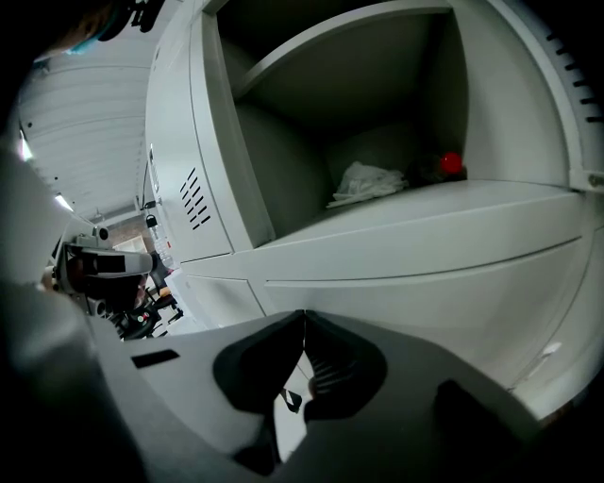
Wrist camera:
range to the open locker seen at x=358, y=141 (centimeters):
37.4
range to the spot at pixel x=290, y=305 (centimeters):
11.8
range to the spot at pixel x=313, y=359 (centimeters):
8.9
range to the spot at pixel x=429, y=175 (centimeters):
22.2
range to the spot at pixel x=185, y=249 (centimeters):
21.6
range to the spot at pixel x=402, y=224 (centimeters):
6.1
